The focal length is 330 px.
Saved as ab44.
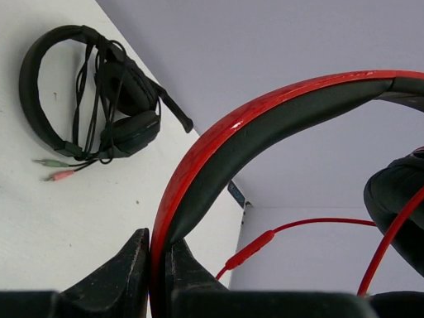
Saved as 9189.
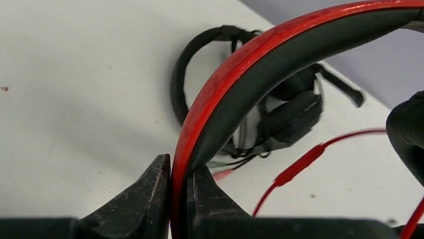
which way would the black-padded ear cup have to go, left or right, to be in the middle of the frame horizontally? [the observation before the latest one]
Left
